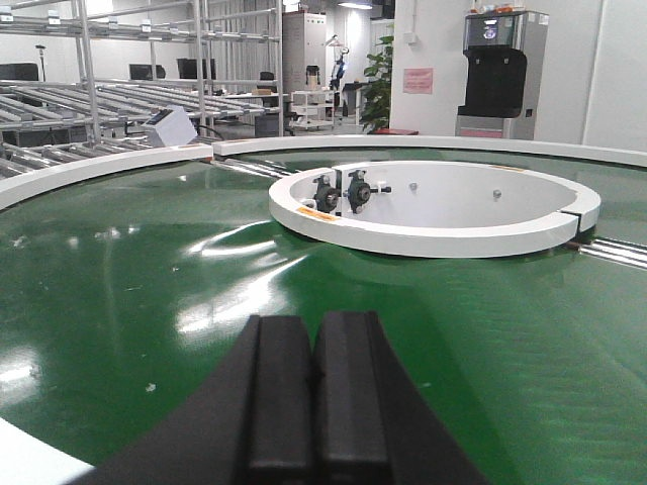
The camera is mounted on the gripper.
Prompt: Depth comparison between the point at (161, 138) and the point at (446, 203): which is farther?
Response: The point at (161, 138)

Prompt: How far apart are the point at (446, 203) and the point at (377, 173) in real space, point to point? Roughly is fine.
Response: ~184mm

Prompt: How far off is the point at (377, 173) from whoever took this picture? Roughly is fine.
Response: ~1199mm

